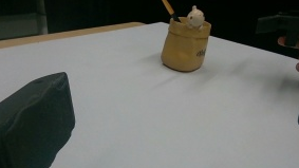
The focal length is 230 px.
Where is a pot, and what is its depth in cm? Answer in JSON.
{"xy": [185, 44], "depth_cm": 37.5}
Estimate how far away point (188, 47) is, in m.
0.375
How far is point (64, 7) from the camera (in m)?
1.658
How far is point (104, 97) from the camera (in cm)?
28.7
